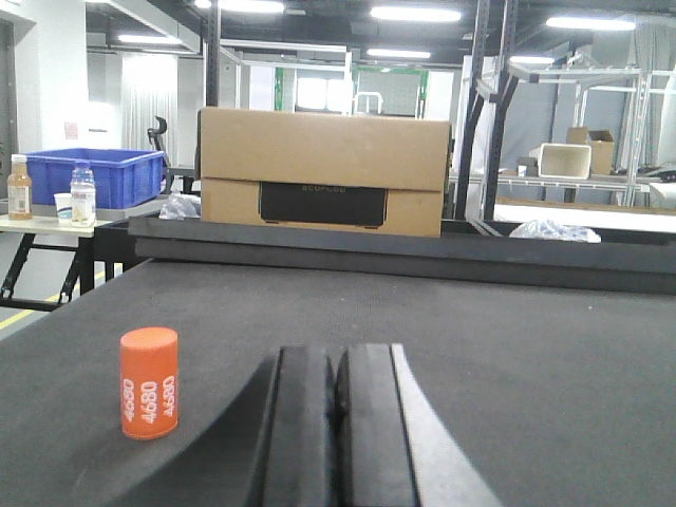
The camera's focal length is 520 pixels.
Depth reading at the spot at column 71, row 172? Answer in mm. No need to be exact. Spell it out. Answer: one thousand five hundred forty-eight millimetres
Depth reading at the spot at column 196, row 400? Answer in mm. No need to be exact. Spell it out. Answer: four hundred seventy-nine millimetres
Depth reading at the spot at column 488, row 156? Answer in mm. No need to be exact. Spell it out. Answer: one thousand eight hundred fifty millimetres
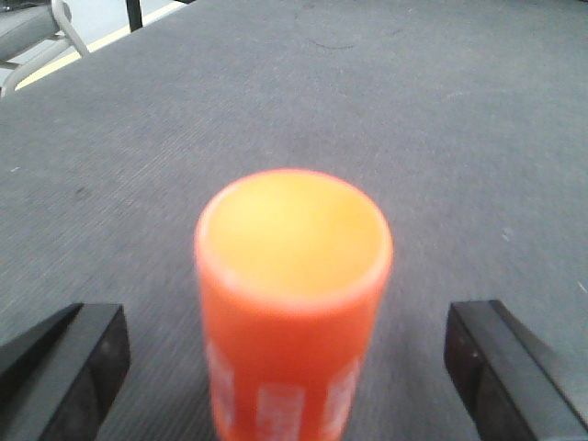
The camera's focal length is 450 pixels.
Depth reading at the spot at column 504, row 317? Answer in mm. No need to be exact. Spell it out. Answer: ninety-five millimetres
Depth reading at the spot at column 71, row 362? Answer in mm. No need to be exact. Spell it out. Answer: eighty-four millimetres
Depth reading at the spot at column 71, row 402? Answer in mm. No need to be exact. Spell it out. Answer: seventy-eight millimetres
